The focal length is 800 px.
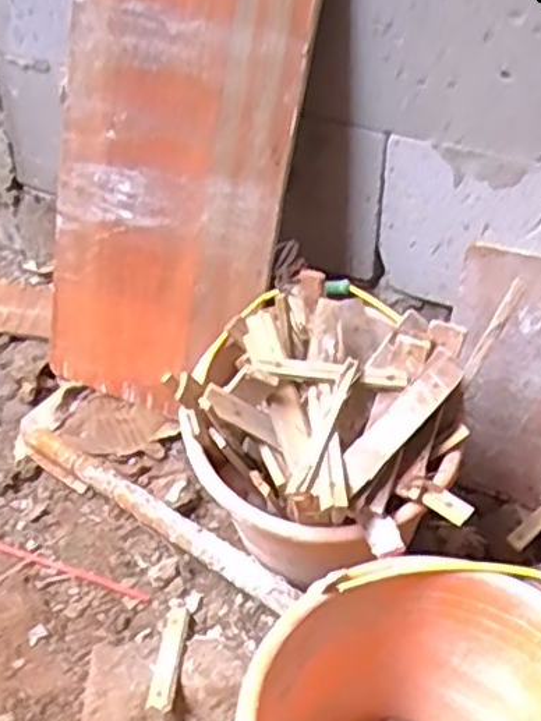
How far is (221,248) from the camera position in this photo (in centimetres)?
98.2

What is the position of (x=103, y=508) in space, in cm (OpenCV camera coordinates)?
(-21.6, 19.2, 103.6)

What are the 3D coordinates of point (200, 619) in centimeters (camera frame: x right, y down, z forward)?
(-8.0, 29.7, 90.8)

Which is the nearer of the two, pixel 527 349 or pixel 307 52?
pixel 307 52

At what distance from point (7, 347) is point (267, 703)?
0.802m

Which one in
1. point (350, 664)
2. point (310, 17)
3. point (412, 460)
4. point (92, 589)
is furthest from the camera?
point (92, 589)

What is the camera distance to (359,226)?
41.08 inches

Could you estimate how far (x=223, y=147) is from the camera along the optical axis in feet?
3.066

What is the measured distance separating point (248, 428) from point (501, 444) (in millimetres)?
360

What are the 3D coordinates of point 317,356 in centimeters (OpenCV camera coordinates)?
(4.7, -0.4, 80.9)

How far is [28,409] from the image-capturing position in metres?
1.165

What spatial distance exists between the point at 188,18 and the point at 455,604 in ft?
2.213

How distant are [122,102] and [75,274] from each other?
0.828 ft

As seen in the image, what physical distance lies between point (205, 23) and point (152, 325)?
15.07 inches

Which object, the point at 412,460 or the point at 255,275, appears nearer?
the point at 412,460

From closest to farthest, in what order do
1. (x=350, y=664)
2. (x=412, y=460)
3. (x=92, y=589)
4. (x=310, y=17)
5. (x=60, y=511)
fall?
(x=350, y=664) → (x=412, y=460) → (x=310, y=17) → (x=92, y=589) → (x=60, y=511)

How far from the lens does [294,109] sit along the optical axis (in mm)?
890

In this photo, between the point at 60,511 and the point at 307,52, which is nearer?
the point at 307,52

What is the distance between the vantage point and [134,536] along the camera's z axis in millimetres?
998

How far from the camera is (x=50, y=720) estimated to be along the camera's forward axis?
2.636 feet

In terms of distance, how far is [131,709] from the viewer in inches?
31.12

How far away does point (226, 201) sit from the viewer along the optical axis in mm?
958

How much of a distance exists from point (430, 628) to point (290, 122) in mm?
548
